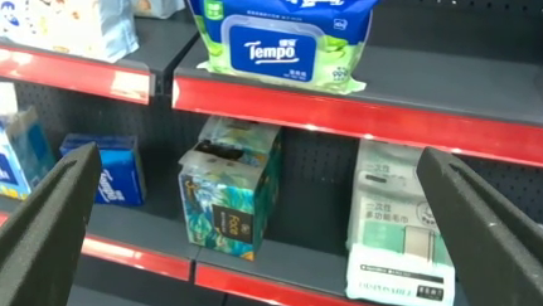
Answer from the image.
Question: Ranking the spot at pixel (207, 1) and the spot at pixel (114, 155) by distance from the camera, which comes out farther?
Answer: Measured from the camera, the farther of the spot at pixel (207, 1) and the spot at pixel (114, 155) is the spot at pixel (114, 155).

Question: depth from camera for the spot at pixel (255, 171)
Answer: In this image, the depth of the spot at pixel (255, 171) is roughly 66.9 centimetres.

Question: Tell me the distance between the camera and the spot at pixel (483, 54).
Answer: The distance from the camera to the spot at pixel (483, 54) is 58.0 centimetres.

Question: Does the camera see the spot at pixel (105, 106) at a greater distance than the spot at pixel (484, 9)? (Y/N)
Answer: Y

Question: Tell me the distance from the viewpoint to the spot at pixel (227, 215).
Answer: In this image, the depth of the spot at pixel (227, 215) is roughly 69.6 centimetres.

